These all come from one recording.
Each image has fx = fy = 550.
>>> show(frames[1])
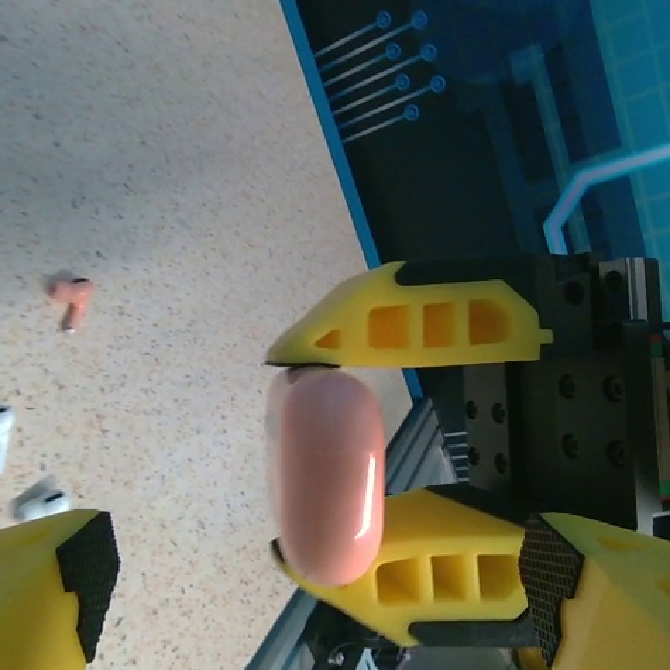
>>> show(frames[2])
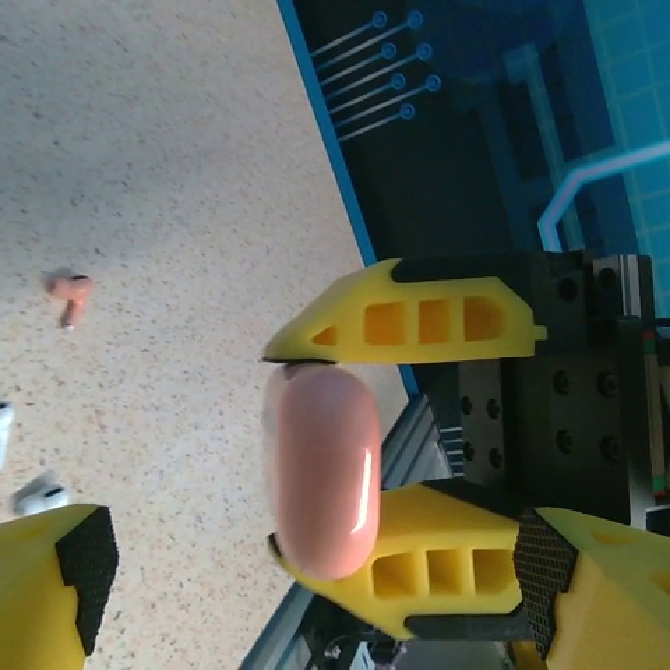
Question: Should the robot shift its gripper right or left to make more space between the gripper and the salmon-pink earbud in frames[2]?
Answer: right

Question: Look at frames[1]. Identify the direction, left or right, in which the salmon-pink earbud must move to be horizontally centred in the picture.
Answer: right

